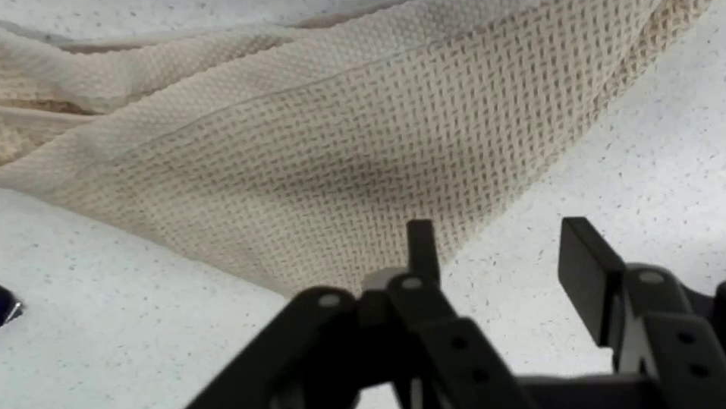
1. Find the depth of pixel (155, 355).
A. 35.6 cm
B. 84.2 cm
C. 54.8 cm
D. 23.1 cm
A. 35.6 cm
2. For pixel (207, 256) and pixel (381, 2), how much farther from the camera is the first?
A. 17.1 cm
B. 11.6 cm
C. 7.8 cm
D. 5.3 cm
D. 5.3 cm
3. What's the as-the-crow-flies distance from pixel (381, 2) to pixel (48, 15)?
A. 27.9 cm
B. 13.3 cm
B. 13.3 cm
4. Please tell me the depth of pixel (33, 156) as seen from the camera.
A. 13.7 cm
B. 22.7 cm
C. 37.7 cm
B. 22.7 cm
5. What's the distance from my viewpoint to pixel (645, 77)?
A. 22.6 cm
B. 6.6 cm
C. 15.0 cm
D. 9.9 cm
A. 22.6 cm
6. Estimate the camera's range to pixel (48, 15).
A. 22.8 cm
B. 37.8 cm
C. 13.8 cm
D. 62.7 cm
A. 22.8 cm
7. how far away is pixel (124, 35) from the camera in this shot
A. 15.7 cm
B. 49.6 cm
C. 23.1 cm
D. 33.8 cm
C. 23.1 cm
